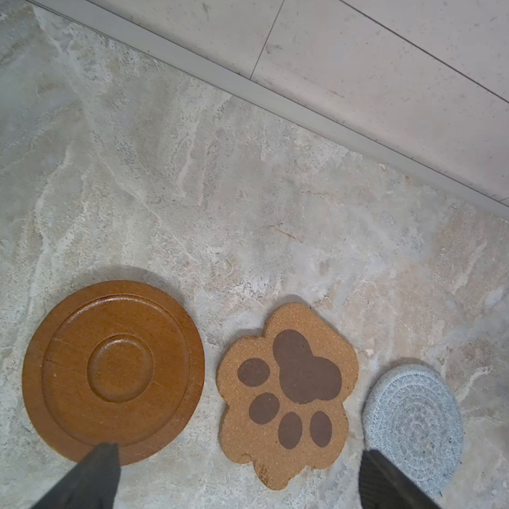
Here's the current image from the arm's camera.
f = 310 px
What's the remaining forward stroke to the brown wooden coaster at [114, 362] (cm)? 9.5 cm forward.
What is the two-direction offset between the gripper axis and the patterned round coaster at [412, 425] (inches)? It's 5.8 in to the right and 5.6 in down in the gripper's frame.
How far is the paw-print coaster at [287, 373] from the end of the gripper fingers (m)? I estimate 0.150 m.
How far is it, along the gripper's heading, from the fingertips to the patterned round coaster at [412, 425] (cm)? Approx. 12.3 cm.
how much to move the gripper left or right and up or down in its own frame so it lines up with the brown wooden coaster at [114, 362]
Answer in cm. The alignment correction needed for the brown wooden coaster at [114, 362] in the gripper frame is 8.4 cm to the left and 5.0 cm down.
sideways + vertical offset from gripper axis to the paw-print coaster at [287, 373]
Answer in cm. The alignment correction needed for the paw-print coaster at [287, 373] in the gripper's own frame is 3.4 cm to the right and 8.4 cm down.
